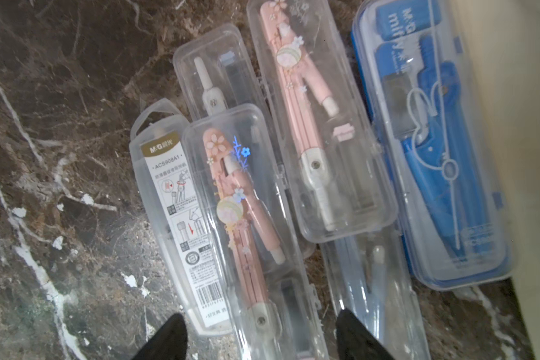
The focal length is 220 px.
The TCP, moving up or down in the tool frame to center on the pink compass case at <252, 240>, needs to go 1.8 centimeters up.
The distance between the lens and the pink compass case at <252, 240> is 11.5 centimeters.
